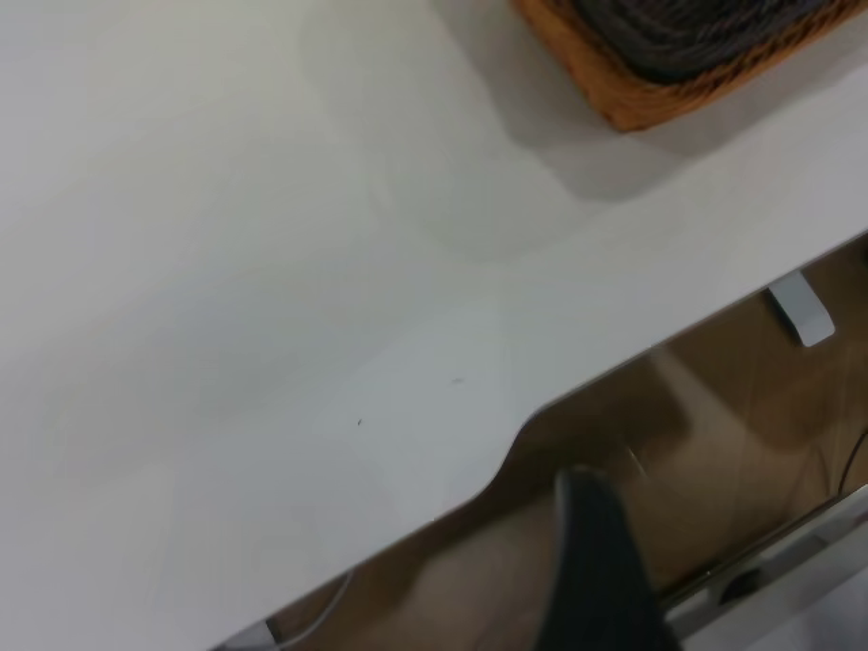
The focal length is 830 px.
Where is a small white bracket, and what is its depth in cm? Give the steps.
Position in the image: (803, 309)
Edge pixels: (788, 318), (819, 298)
Apparent size = √((819 - 788)² + (318 - 298)²) = 37 px
True size ≈ 6.2 cm
Distance = focal length × true size / apparent size = 830 × 6.2 / 37 = 139.1 cm
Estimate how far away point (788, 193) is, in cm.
50.3
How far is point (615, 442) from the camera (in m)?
1.25
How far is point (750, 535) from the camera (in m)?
1.24
